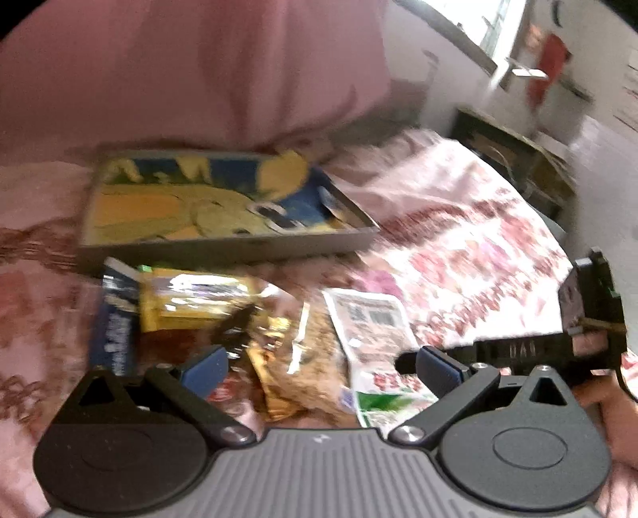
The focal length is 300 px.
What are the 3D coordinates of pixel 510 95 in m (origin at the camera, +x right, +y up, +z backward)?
(0.906, 0.869, -1.008)

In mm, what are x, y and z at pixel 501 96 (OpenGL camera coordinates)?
(824, 828, -983)

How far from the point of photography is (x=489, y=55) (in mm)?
854

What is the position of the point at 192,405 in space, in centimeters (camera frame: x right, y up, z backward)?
(-3.6, -3.6, -7.1)

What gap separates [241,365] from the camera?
20.3cm

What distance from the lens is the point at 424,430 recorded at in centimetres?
6.1

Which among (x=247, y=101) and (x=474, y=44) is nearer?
(x=247, y=101)

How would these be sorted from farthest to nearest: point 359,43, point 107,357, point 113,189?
1. point 359,43
2. point 113,189
3. point 107,357

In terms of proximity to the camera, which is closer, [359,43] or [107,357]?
[107,357]

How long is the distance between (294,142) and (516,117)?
1295mm

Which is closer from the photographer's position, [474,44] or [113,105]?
[113,105]

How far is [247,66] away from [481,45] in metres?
1.08

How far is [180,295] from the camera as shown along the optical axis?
0.21 metres

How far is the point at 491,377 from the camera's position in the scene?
82mm

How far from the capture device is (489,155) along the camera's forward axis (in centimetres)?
85.9

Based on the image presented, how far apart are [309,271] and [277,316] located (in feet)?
0.34

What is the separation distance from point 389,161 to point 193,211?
0.49 m

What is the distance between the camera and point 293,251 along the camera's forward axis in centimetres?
32.5

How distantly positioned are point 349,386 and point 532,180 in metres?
1.06

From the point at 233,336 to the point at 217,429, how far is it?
0.16 metres

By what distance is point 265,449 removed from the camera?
0.182ft

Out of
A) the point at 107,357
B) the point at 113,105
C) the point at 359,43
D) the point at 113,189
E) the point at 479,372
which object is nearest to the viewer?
the point at 479,372

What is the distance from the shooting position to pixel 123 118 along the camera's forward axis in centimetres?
41.0
